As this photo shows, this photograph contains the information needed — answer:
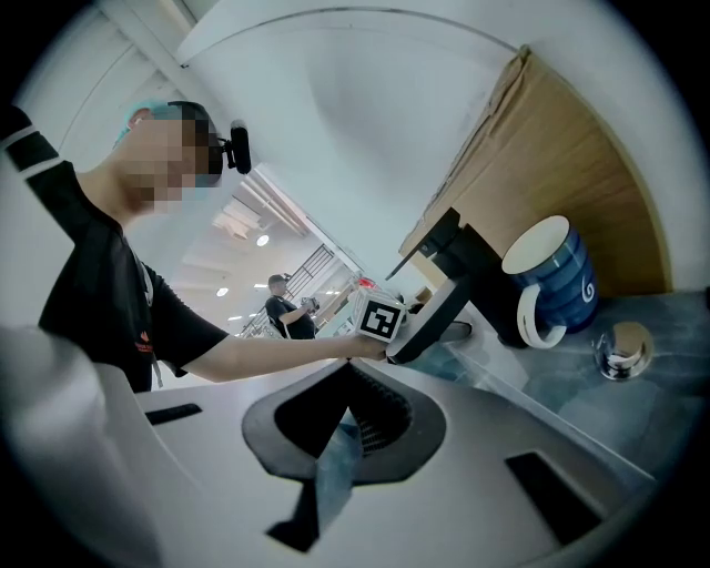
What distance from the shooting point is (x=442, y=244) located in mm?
152

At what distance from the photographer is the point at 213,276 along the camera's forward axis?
522.0 centimetres

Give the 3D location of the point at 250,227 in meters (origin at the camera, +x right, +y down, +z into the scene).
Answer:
(-3.544, -1.798, 5.127)

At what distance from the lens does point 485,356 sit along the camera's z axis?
176 millimetres

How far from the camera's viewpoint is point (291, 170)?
37.97 inches

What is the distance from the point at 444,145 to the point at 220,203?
6.830 ft

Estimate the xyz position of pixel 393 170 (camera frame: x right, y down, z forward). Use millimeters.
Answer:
(88, -239, 322)

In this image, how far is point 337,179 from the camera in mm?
596

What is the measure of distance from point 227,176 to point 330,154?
1.62 meters

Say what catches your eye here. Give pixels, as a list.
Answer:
- small shiny knob (621, 348)

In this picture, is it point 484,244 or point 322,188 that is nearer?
point 484,244

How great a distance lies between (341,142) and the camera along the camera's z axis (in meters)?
0.37

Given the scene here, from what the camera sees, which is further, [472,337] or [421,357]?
[421,357]

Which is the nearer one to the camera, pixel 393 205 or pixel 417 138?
pixel 417 138

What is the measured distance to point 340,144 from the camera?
387 mm

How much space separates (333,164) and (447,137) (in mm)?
454

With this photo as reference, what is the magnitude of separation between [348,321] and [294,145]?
121.2cm

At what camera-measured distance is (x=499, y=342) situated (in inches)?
6.67
